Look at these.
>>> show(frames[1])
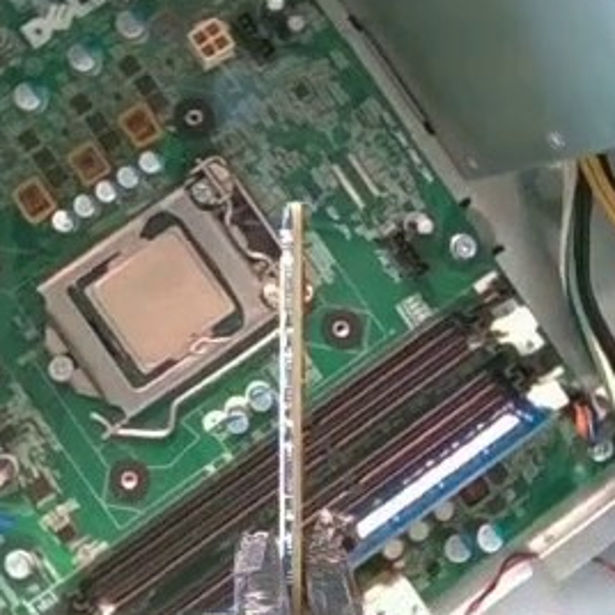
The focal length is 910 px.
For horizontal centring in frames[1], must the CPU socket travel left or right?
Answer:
Right
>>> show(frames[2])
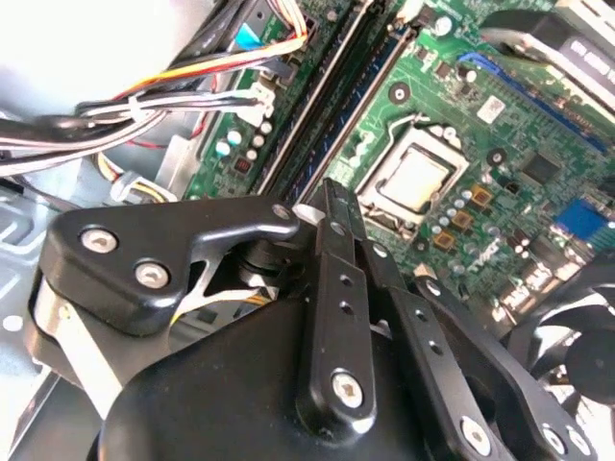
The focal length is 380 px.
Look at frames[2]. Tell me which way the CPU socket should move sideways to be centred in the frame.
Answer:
Left
